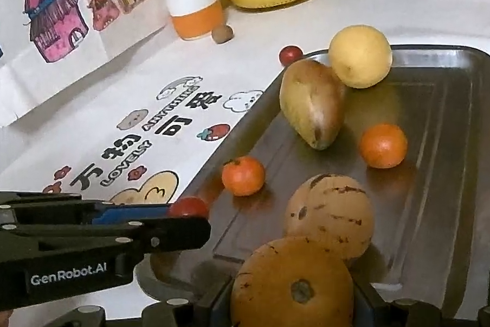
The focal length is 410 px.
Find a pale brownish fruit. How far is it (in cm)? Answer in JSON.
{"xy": [291, 297], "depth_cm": 11.7}
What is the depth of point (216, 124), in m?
0.370
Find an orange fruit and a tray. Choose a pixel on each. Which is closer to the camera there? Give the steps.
Orange fruit: at (382, 143), depth ≈ 25.5 cm
Tray: at (430, 250), depth ≈ 20.7 cm
Depths: 20.7 < 25.5
Answer: tray
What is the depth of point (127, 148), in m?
0.380
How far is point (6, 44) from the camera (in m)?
0.380
